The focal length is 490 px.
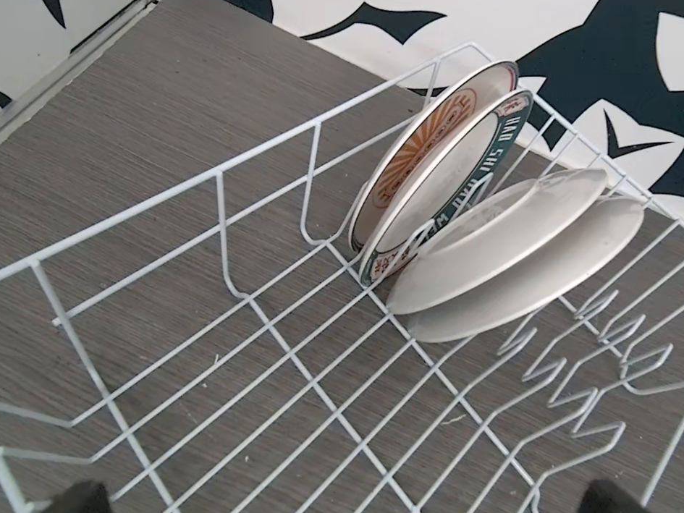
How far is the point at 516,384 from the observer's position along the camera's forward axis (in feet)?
1.35

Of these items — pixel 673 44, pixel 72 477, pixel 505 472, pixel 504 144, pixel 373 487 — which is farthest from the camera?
pixel 673 44

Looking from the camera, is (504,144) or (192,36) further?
(192,36)

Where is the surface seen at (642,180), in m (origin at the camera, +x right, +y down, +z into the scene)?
(0.374, -0.089, 0.610)

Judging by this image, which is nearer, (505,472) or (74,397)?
(74,397)

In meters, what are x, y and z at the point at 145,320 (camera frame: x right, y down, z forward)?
(-0.147, 0.044, 0.360)

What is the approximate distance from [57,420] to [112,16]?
0.47 meters

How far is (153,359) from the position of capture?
0.35m

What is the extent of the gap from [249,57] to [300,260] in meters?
0.26

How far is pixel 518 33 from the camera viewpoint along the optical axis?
1.754 ft

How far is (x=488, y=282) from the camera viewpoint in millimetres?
309

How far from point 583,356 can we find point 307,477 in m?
0.27

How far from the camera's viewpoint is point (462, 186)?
40.6 cm

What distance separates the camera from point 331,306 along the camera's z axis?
0.40m

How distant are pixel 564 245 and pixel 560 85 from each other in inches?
13.38

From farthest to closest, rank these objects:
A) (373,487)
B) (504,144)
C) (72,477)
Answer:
(504,144) → (373,487) → (72,477)

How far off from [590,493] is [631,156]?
0.61 m

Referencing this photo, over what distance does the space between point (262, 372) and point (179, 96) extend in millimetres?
283

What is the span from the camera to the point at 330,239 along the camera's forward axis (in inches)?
17.12

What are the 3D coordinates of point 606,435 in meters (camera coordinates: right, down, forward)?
(0.217, 0.137, 0.409)

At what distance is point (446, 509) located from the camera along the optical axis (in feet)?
1.14

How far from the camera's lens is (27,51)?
0.48 metres
